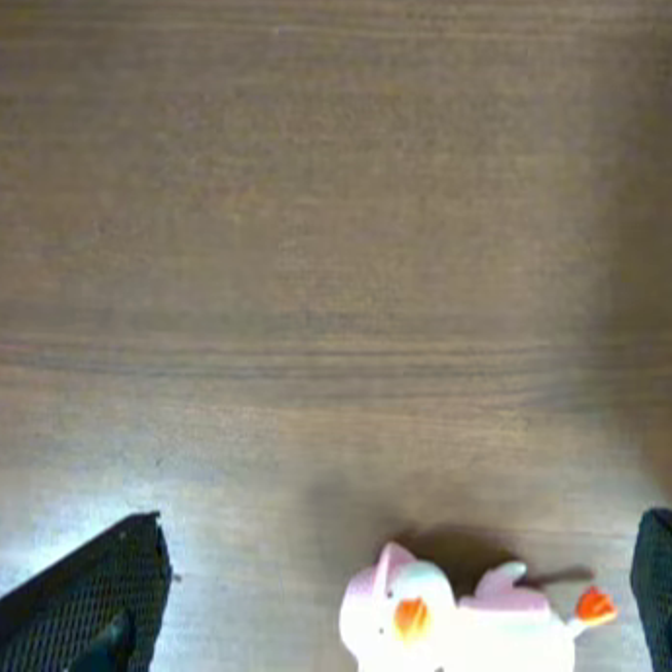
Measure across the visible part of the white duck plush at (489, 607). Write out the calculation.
Real span ≈ 12.9 cm
Edges: (341, 607), (612, 607)
Apparent span = 612 − 341 = 271 px
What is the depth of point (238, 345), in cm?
31.7
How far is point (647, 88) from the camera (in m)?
0.279
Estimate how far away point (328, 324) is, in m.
0.310
